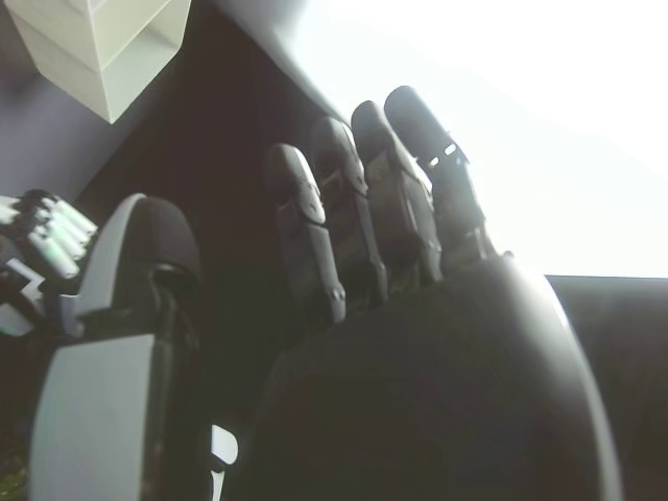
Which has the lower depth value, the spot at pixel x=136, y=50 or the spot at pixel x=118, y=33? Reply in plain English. The spot at pixel x=118, y=33 sits closer.
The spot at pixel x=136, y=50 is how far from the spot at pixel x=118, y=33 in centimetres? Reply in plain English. Just about 12.1 centimeters.
